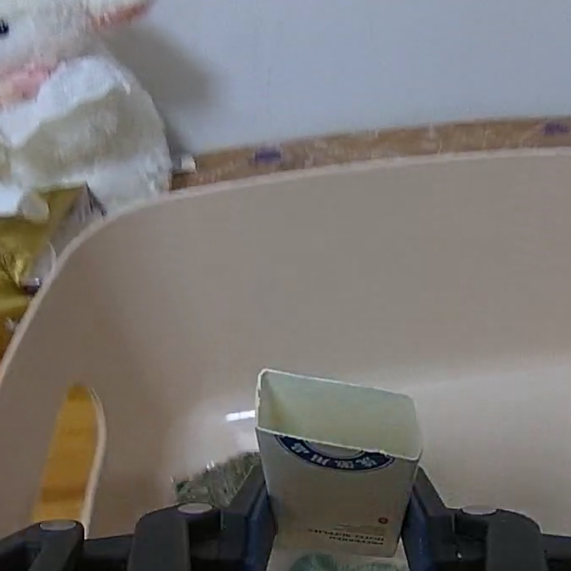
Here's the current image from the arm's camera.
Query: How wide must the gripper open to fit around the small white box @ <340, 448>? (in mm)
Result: 30
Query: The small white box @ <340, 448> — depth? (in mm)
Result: 115
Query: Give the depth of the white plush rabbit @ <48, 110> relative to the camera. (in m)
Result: 0.351
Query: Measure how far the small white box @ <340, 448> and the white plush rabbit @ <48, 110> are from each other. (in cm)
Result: 33.7
